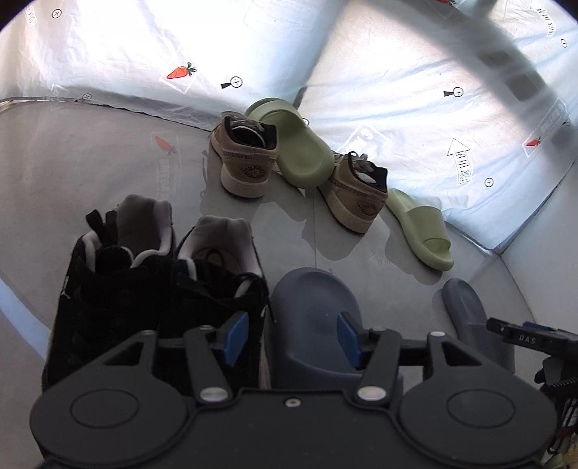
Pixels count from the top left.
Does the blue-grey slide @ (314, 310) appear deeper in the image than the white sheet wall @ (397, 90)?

No.

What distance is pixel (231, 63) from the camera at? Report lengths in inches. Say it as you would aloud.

Nineteen inches.

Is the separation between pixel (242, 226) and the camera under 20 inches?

Yes.

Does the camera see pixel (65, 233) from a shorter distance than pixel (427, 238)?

Yes.

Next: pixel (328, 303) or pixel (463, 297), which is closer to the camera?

Pixel (328, 303).

